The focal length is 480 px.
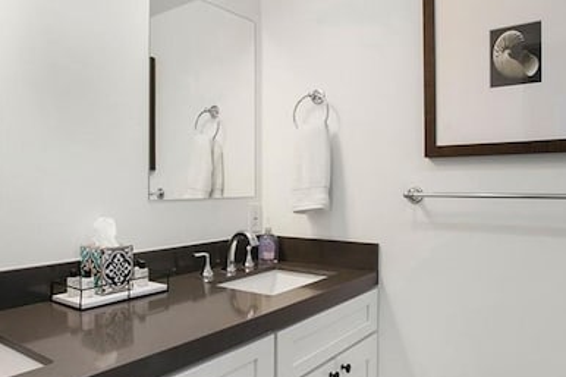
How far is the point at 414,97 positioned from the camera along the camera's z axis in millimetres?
1800

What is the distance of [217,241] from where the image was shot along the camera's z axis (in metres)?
1.94

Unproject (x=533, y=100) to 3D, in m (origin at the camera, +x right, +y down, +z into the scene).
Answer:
(0.75, -0.27, 1.58)

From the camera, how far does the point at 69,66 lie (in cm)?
136

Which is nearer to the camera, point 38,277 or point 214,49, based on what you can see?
point 38,277

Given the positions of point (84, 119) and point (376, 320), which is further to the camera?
point (376, 320)

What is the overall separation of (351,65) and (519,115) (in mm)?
616

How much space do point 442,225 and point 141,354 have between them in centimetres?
119

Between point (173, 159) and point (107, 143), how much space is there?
300 mm

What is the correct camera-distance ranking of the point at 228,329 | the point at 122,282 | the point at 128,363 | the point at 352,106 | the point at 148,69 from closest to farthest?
the point at 128,363
the point at 228,329
the point at 122,282
the point at 148,69
the point at 352,106

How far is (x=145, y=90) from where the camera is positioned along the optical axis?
161cm

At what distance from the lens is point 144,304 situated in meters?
1.31

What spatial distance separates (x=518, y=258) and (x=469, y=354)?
363 mm

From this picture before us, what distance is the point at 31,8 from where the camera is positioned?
1252 millimetres

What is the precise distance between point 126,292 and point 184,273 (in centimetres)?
42

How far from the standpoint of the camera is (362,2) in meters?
1.89

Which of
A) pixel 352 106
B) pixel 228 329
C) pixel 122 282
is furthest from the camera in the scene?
pixel 352 106

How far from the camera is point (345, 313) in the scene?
1657mm

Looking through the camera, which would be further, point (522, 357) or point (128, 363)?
point (522, 357)

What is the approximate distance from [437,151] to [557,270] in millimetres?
499

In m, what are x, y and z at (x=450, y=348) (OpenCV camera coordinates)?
(0.56, 0.54, 1.76)

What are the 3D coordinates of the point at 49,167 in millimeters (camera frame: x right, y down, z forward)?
(-668, -58, 1309)

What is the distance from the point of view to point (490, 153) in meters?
1.64
